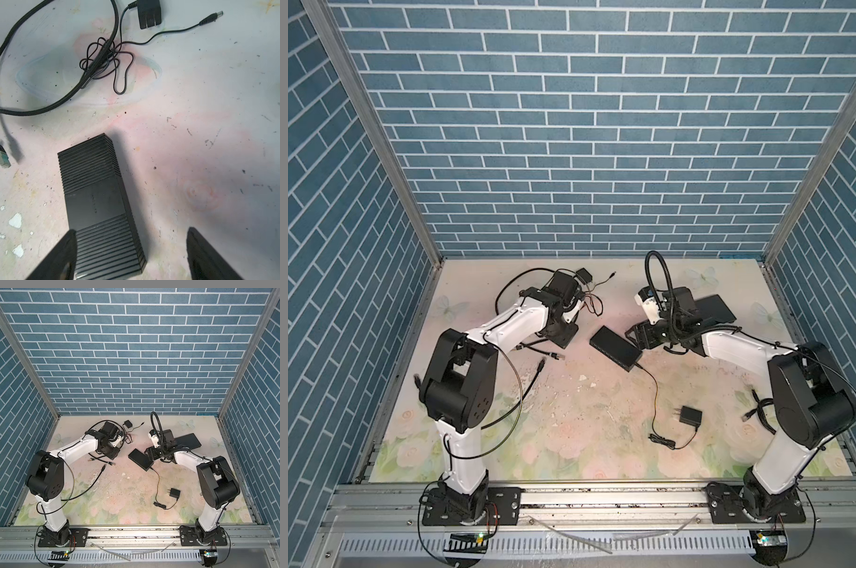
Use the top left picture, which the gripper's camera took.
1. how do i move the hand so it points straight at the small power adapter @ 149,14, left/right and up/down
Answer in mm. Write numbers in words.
thirty-four millimetres right, one hundred forty-eight millimetres up
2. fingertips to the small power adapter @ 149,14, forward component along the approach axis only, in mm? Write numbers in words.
two hundred forty millimetres
